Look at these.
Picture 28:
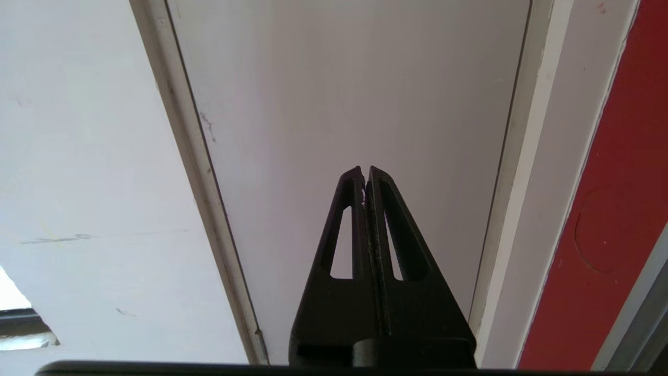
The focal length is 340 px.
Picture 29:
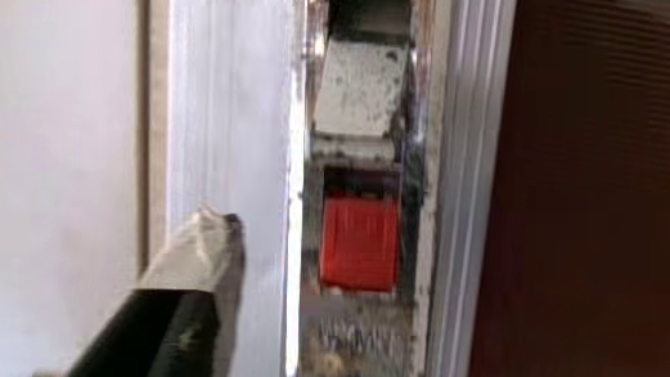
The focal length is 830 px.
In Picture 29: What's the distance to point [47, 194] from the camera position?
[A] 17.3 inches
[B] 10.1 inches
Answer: [A]
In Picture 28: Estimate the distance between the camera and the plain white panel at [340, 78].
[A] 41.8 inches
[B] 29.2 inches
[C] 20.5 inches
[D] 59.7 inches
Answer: [C]
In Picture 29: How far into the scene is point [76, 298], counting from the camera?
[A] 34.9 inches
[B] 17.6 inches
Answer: [B]
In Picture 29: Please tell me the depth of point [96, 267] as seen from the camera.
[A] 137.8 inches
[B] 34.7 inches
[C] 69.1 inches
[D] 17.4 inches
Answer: [D]
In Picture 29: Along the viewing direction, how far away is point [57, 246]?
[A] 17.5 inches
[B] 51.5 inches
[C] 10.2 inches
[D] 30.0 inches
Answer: [A]
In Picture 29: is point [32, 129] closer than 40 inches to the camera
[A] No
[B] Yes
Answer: [B]
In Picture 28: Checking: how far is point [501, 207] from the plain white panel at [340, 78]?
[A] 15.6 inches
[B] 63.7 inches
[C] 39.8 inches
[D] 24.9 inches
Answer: [A]
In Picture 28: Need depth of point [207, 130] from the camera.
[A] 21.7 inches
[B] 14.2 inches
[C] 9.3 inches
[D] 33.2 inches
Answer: [A]
